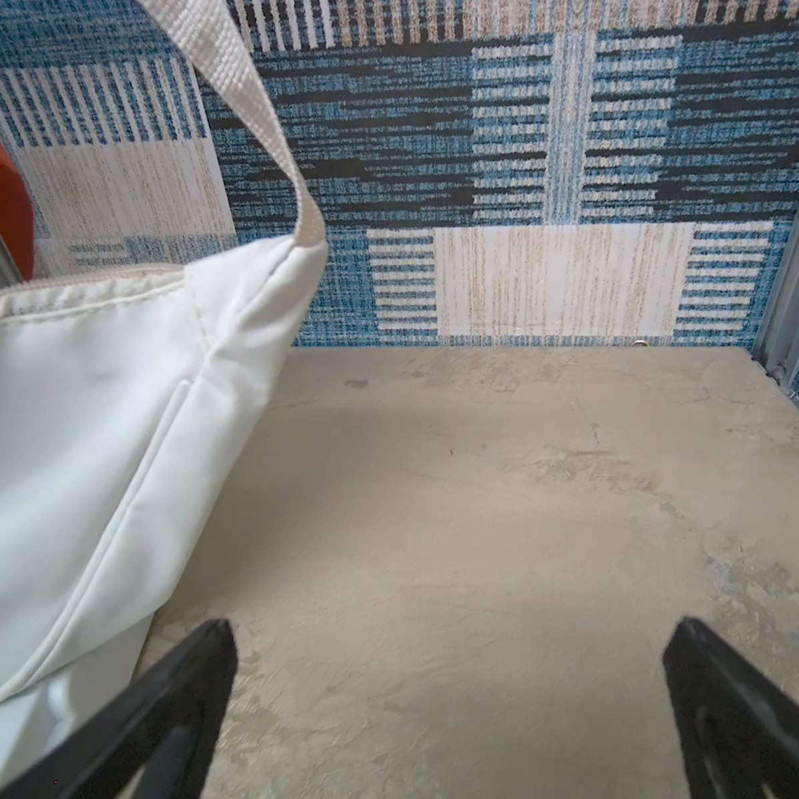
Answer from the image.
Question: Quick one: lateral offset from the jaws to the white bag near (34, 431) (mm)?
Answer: Should be 137 millimetres to the left.

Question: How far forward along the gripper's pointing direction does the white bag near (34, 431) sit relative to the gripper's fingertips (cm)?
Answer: Roughly 6.2 centimetres ahead of the tips.

